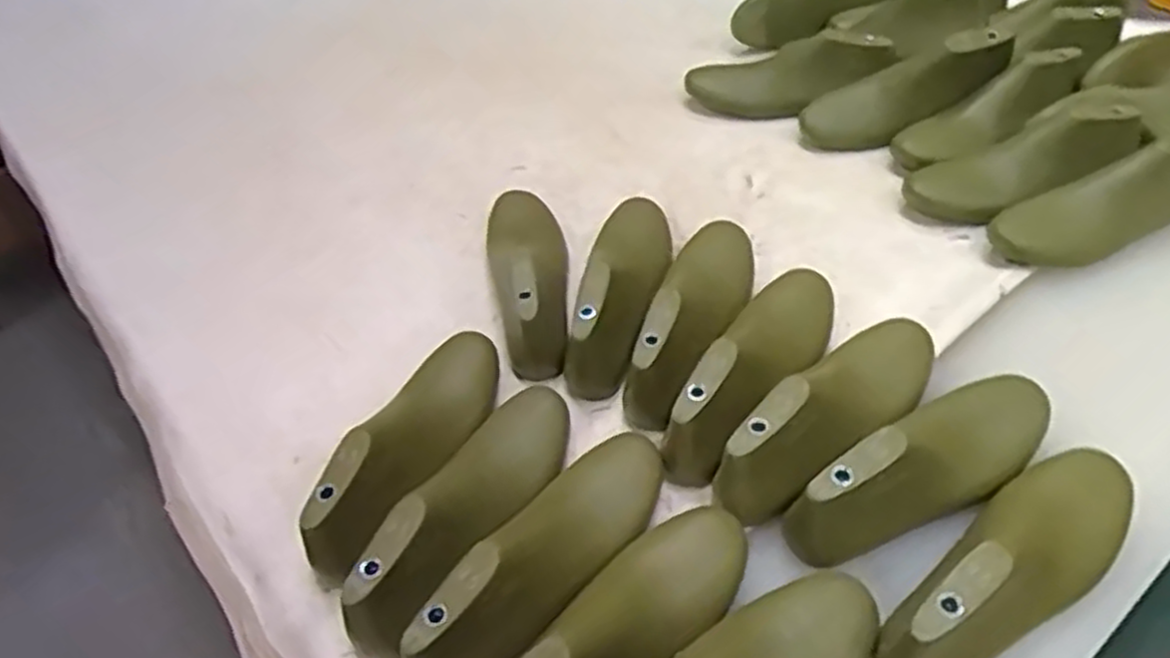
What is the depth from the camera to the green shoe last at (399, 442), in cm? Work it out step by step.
Opposite edges: (492, 342), (306, 553)
Real size parallel to the image plane ≈ 24.1 cm
Size in pixels = sqrt((492 - 306)^2 + (553 - 342)^2) = 281 px
Focal length ≈ 790 px
Distance = focal length * real size / size in pixels = 790 * 24.1 / 281 = 67.8 cm
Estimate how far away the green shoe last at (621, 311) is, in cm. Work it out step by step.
Opposite edges: (652, 201), (573, 396)
Real size parallel to the image plane ≈ 21.5 cm
Size in pixels = sqrt((652 - 573)^2 + (396 - 201)^2) = 210 px
Distance = focal length * real size / size in pixels = 790 * 21.5 / 210 = 80.9 cm
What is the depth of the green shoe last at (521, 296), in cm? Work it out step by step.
Opposite edges: (526, 191), (526, 380)
Real size parallel to the image plane ≈ 19.7 cm
Size in pixels = 380 - 191 = 189 px
Distance = focal length * real size / size in pixels = 790 * 19.7 / 189 = 82.3 cm
